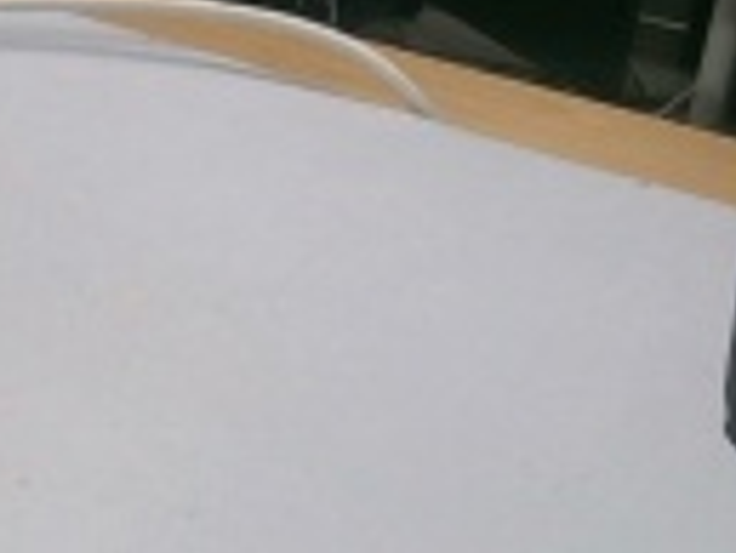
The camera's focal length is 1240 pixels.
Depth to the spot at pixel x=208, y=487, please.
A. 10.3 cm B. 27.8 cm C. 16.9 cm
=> B. 27.8 cm
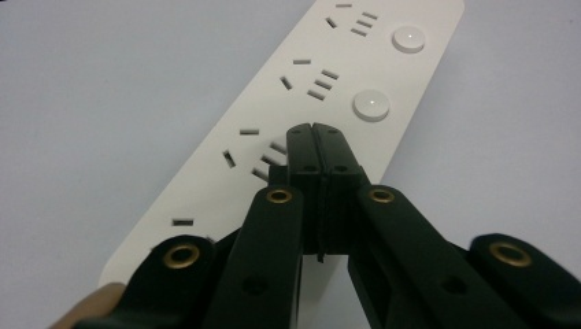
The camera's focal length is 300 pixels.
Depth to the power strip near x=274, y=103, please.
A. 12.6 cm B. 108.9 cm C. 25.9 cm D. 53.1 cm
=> A. 12.6 cm
